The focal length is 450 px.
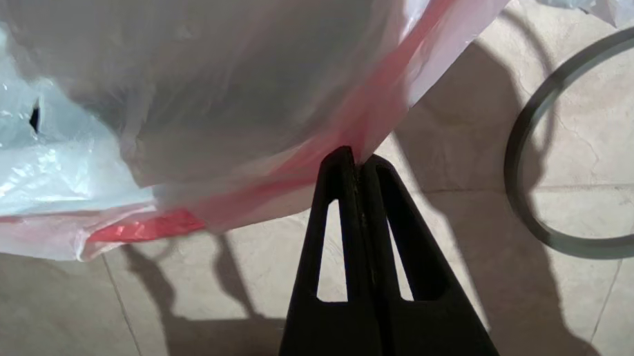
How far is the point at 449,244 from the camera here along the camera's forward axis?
19.47 inches

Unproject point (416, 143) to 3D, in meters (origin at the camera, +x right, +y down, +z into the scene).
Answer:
(0.096, -0.033, 0.430)

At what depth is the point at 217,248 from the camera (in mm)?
504

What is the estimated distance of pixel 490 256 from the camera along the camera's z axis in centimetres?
50.0

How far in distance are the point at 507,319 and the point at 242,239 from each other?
1.126ft

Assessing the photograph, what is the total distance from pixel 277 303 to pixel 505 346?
304 millimetres

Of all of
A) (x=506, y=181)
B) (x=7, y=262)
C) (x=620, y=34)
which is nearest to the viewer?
(x=620, y=34)

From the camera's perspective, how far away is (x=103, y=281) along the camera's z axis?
53.5 centimetres

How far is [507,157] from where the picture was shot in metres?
0.434

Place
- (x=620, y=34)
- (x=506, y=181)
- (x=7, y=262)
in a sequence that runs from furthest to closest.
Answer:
(x=7, y=262), (x=506, y=181), (x=620, y=34)

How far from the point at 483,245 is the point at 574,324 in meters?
0.188

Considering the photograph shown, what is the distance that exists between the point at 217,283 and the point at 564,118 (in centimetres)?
41.3

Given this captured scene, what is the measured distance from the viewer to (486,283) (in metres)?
0.521

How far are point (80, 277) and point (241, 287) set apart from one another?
0.194 metres

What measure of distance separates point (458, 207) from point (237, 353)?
1.148 ft

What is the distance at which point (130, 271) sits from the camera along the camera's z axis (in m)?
0.525

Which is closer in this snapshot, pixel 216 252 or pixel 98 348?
pixel 216 252

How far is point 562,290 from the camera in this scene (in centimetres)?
52.3

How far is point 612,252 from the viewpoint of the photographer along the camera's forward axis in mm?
491

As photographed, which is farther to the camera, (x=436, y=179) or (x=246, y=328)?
(x=246, y=328)

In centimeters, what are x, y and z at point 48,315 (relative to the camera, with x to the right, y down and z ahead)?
(-34.4, 17.7, 57.0)

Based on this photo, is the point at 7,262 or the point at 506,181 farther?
the point at 7,262

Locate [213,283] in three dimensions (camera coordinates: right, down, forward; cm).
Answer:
(-12.3, 12.6, 53.1)
